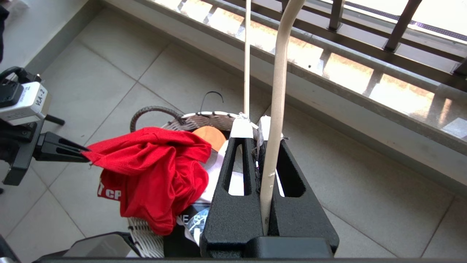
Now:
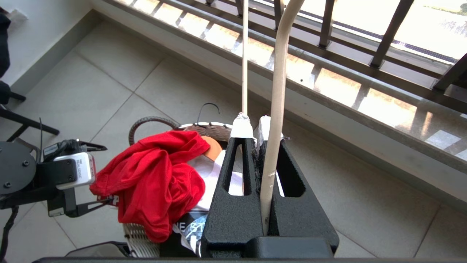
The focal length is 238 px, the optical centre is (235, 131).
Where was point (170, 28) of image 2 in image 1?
[173, 13]
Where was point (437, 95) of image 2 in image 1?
[457, 80]
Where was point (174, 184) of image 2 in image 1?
[177, 178]
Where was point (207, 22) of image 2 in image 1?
[210, 6]
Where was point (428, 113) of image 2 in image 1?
[447, 100]
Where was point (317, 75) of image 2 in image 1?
[326, 60]
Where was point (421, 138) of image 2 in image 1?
[438, 126]
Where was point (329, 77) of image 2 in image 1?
[339, 63]
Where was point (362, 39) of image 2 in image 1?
[376, 20]
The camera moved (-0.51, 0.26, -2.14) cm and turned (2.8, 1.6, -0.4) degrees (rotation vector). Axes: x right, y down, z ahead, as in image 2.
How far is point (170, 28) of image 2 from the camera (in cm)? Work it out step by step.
Same point in image 1: (173, 13)
Lens distortion: small
Without the rotation = (173, 13) rotated by (-2.8, -1.6, 0.4) degrees = (168, 26)
Parallax in x = 168 - 170 = -2 px, too small to triangulate
Estimated depth ≈ 81.9 cm
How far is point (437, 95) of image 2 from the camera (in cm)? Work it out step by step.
Same point in image 1: (457, 80)
Lens distortion: small
Without the rotation = (457, 80) rotated by (-2.8, -1.6, 0.4) degrees = (443, 95)
Parallax in x = 443 - 437 = 6 px, too small to triangulate
Estimated depth ≈ 47.4 cm
